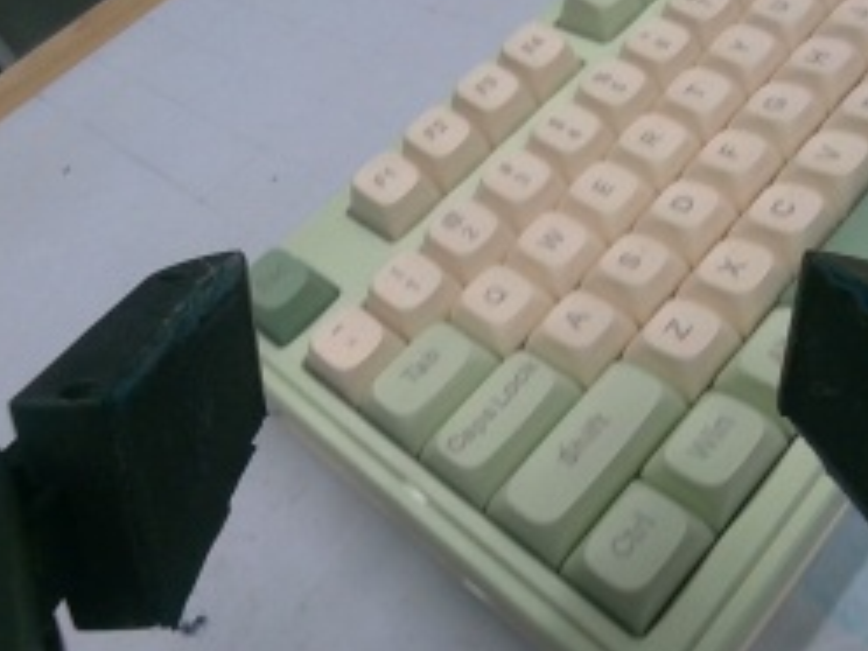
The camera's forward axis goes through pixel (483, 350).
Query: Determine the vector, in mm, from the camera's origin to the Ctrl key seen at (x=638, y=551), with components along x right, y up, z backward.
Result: 26, -34, -130
